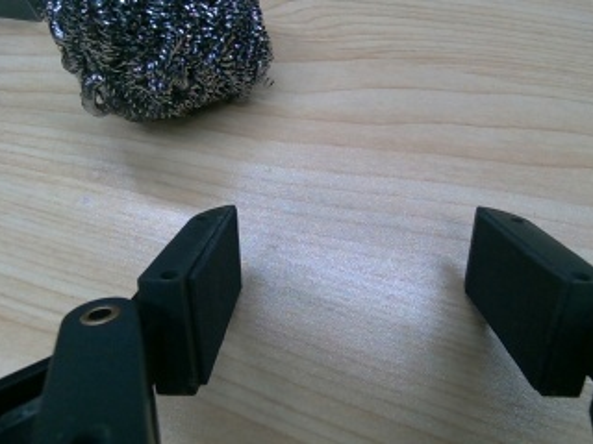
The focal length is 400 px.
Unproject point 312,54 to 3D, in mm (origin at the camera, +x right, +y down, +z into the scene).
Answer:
(6, -64, 152)

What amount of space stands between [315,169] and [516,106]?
76 millimetres

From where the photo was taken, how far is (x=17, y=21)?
16.8cm

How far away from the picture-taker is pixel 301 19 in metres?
0.163

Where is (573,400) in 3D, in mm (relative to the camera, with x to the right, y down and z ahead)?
(62, 40, 86)

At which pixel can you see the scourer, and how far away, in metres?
(164, 52), 0.103 metres

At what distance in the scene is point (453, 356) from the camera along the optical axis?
9.7 cm

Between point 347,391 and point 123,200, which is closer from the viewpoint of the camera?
point 347,391

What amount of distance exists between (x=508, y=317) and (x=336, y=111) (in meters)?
0.088

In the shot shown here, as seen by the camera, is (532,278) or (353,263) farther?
(353,263)

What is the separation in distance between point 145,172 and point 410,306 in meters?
0.089

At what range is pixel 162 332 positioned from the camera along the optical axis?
67mm

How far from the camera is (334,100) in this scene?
0.460ft

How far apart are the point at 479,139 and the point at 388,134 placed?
0.030 metres

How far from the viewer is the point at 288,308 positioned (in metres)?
0.105

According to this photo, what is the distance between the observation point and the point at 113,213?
0.400ft

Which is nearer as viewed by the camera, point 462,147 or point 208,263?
point 208,263

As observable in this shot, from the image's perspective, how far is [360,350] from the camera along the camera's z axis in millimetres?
99
